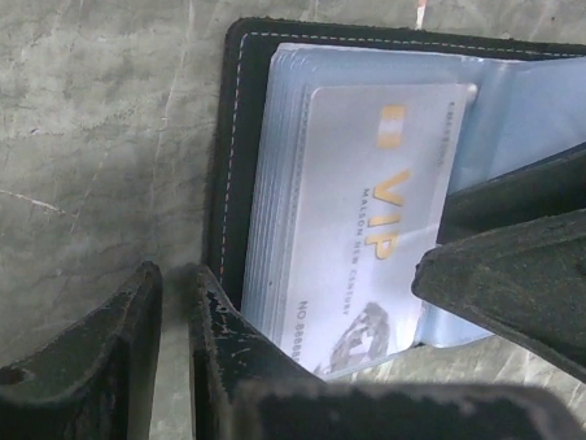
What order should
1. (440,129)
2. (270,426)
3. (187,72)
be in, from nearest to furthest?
1. (270,426)
2. (187,72)
3. (440,129)

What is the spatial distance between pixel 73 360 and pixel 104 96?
0.070 metres

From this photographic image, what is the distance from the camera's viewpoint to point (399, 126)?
15.3 cm

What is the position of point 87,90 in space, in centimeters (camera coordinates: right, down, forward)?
(-4.7, -3.0, 12.3)

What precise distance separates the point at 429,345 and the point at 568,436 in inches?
7.37

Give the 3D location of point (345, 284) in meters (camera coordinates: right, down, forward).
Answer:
(0.014, 0.018, 0.162)

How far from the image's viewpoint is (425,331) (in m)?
0.196

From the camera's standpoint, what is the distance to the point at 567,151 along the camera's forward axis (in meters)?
0.172

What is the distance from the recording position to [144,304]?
11.1 cm

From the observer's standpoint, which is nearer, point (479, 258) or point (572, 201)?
point (479, 258)

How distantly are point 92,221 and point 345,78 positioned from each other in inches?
2.82

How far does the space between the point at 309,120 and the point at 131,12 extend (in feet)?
0.158

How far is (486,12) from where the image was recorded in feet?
0.566

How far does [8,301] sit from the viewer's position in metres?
0.131

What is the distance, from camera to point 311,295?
15.7 centimetres

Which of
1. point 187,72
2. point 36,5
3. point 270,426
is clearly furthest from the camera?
point 187,72

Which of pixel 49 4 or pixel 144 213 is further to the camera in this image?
pixel 144 213

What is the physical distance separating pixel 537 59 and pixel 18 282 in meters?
0.165

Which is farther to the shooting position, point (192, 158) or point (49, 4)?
point (192, 158)

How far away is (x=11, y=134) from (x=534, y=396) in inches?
4.57

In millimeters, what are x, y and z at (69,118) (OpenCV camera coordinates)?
(-52, -24, 123)

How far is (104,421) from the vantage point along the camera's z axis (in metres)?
0.066

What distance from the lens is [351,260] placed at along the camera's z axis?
160mm
